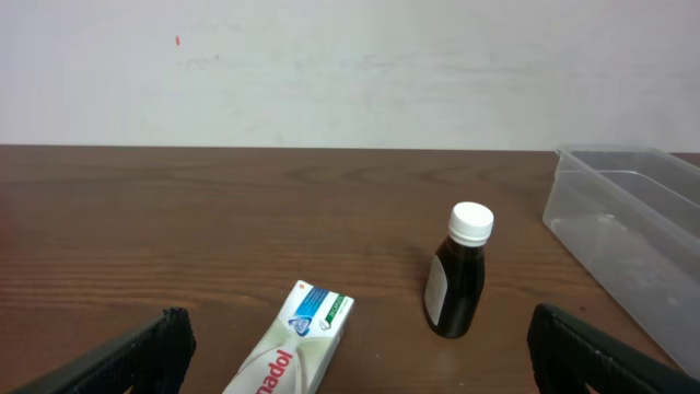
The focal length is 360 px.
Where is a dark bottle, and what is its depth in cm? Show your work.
Pixel: (455, 279)
Opposite edges: (431, 263), (483, 275)
Apparent span = sqrt((483 - 431)**2 + (275 - 263)**2) = 53 px
Real span ~ 4.1 cm
Depth = focal length * real span / apparent span = 360 * 4.1 / 53 = 27.8 cm
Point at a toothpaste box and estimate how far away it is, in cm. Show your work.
Pixel: (282, 368)
Opposite edges: (267, 332), (324, 370)
Apparent span = sqrt((324 - 267)**2 + (370 - 332)**2) = 69 px
Real span ~ 4.9 cm
Depth = focal length * real span / apparent span = 360 * 4.9 / 69 = 25.6 cm
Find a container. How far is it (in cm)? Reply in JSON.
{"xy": [620, 218], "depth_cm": 32.2}
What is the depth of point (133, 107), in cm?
57.1
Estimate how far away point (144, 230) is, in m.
0.41
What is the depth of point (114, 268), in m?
0.35
